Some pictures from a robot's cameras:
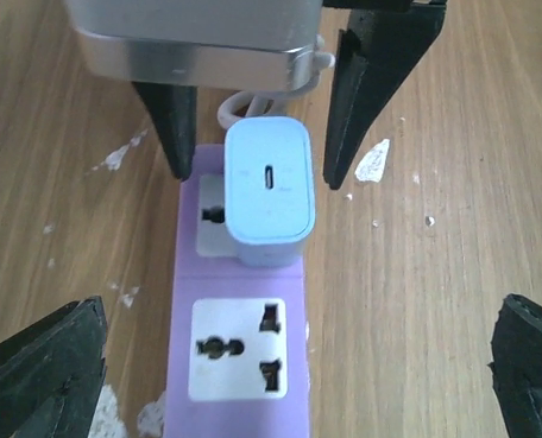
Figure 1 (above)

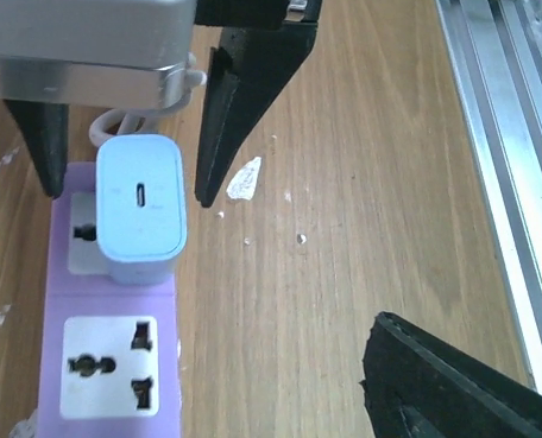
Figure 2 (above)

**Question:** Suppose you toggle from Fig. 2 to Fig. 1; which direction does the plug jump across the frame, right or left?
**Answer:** right

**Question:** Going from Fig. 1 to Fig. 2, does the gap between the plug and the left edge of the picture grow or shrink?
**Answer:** shrink

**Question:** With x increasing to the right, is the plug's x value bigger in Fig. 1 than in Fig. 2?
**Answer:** yes

